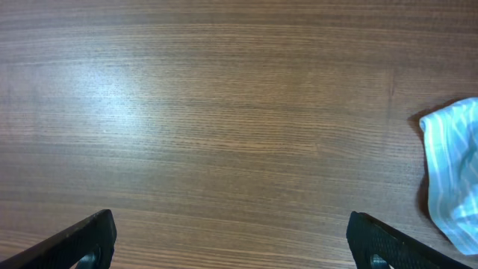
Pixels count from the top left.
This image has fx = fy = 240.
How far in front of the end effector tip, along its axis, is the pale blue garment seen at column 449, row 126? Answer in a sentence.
Looking down the gripper's axis, the fingertips are behind the pale blue garment seen at column 449, row 126 by 16.3 cm.
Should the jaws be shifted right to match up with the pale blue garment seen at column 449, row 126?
Yes
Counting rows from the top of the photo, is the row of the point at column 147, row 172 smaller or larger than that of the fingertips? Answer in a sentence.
The row number is smaller for the point at column 147, row 172.
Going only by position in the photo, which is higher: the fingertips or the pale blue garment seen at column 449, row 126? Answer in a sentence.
In the photo, the pale blue garment seen at column 449, row 126 appears higher than the fingertips.
